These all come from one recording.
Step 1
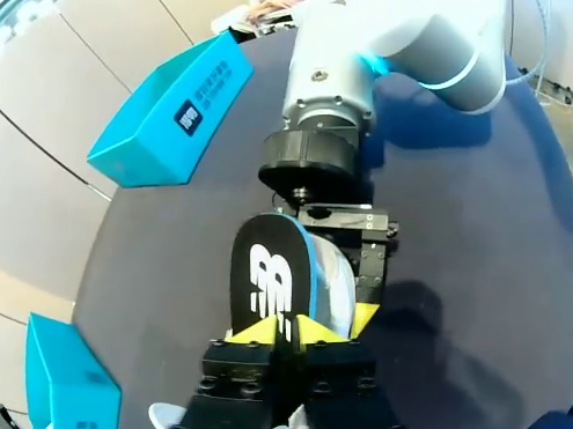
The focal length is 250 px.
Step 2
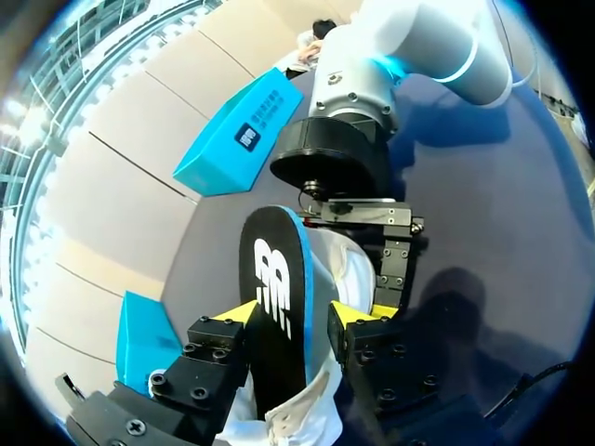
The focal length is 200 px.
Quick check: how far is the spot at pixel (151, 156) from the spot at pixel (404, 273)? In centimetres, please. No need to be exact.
187 cm
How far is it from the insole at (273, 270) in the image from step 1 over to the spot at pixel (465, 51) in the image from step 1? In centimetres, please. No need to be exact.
25 cm
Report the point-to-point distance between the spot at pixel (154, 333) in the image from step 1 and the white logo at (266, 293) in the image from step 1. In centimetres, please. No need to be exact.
28 cm
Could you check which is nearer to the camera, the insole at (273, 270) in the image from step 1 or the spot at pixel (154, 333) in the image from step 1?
The insole at (273, 270) in the image from step 1
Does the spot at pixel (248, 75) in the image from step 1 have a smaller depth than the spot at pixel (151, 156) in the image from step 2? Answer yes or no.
Yes
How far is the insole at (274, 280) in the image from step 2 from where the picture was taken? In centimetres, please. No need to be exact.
11 cm
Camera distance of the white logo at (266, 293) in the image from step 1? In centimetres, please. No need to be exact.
15 cm
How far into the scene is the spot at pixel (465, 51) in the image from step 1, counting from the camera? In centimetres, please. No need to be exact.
14 cm
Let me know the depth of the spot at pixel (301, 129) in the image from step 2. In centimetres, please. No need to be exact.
11 cm
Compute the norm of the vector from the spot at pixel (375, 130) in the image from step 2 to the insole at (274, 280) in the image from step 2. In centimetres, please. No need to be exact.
13 cm
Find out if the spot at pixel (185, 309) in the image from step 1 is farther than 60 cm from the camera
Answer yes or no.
No
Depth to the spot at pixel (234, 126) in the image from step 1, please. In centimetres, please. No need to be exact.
45 cm
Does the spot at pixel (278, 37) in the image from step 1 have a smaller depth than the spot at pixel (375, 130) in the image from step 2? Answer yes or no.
No
